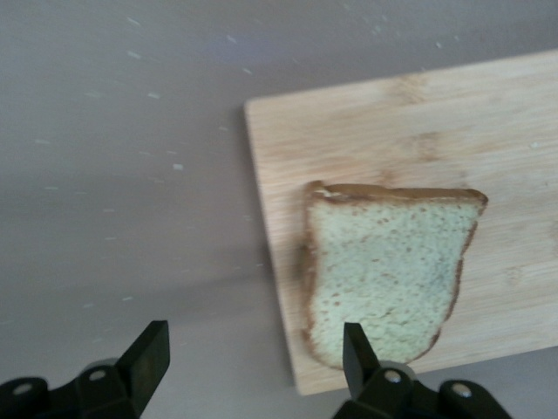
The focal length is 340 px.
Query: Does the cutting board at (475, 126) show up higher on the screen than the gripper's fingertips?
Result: Yes.
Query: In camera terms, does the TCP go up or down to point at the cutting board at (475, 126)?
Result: Up.
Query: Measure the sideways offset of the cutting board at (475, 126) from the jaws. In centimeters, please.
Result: 13.4 cm to the right.
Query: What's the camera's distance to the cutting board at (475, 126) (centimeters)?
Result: 21.1 cm.
